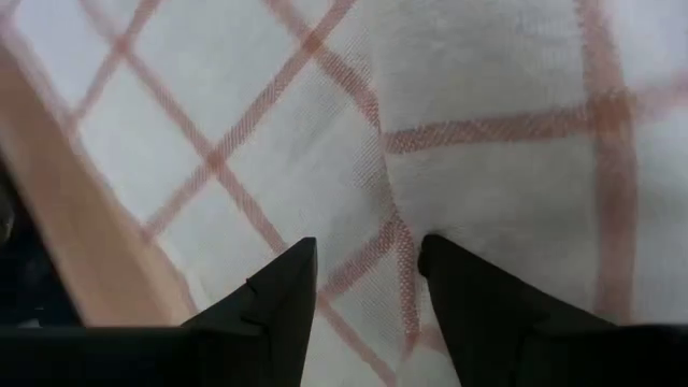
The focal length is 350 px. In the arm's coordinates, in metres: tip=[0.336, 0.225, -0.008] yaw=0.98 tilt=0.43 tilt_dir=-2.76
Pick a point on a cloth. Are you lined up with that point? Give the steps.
Cloth: at (361, 124)
Spot straight below the gripper: (377, 253)
Error right in the image: about -0.005 m
Error up in the image: about 0.040 m
Image right, in the arm's axes = (cos(yaw), sin(yaw)) = (cos(0.98), sin(0.98)) = (0.557, 0.830)
Image up, in the arm's axes = (-sin(yaw), cos(yaw)) = (-0.830, 0.557)
Move = error right * image right + error up * image up = -0.005 * (0.557, 0.830) + 0.040 * (-0.830, 0.557) = (-0.036, 0.018) m
Goal = tip + move = (0.336, 0.225) + (-0.036, 0.018) = (0.300, 0.243) m
Distance to move = sqrt((-0.036)^2 + 0.018^2) = 0.040 m
Lined up (within 0.02 m)? 0.040 >= 0.02, so no
